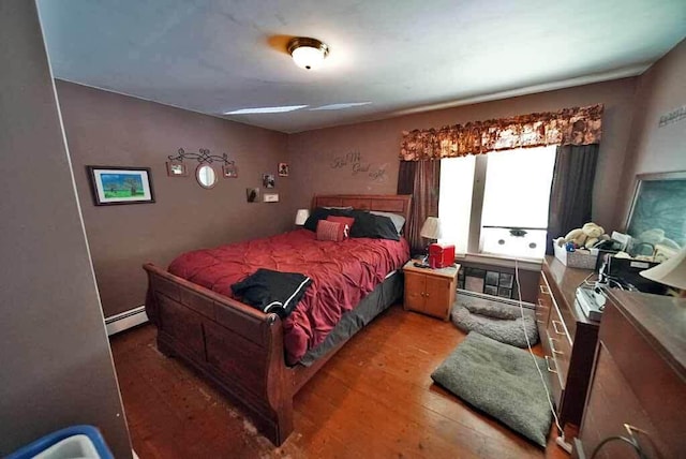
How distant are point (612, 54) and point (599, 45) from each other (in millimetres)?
225

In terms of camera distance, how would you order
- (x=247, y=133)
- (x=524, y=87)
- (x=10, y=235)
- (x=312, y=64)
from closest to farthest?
(x=10, y=235)
(x=312, y=64)
(x=524, y=87)
(x=247, y=133)

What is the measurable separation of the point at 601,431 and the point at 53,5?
2.95 metres

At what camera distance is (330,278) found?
176 cm

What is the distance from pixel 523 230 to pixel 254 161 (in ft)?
11.4

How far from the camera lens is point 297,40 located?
147 centimetres

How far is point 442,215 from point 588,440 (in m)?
2.19

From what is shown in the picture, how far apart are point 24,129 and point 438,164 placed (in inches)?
115

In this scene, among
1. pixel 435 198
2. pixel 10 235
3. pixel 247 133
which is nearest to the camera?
pixel 10 235

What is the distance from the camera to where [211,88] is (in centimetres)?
219

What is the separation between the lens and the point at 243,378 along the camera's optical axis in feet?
4.83

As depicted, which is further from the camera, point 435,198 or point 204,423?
point 435,198

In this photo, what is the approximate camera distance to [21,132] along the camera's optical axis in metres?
0.68

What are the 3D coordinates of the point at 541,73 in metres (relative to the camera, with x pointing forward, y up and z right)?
(1.93, 1.24, 1.58)

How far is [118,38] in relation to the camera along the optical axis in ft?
4.71

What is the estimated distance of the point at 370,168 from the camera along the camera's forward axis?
330 centimetres

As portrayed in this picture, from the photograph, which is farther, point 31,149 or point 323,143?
point 323,143

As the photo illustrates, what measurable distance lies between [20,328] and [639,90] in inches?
147

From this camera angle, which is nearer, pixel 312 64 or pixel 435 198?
pixel 312 64

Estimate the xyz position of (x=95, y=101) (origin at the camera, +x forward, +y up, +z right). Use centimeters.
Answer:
(214, 113, -219)

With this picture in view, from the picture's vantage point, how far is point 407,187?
3.02 metres

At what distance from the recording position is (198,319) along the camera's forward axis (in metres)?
1.64

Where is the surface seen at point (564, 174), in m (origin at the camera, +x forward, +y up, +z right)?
(2.17, 0.50, 1.99)
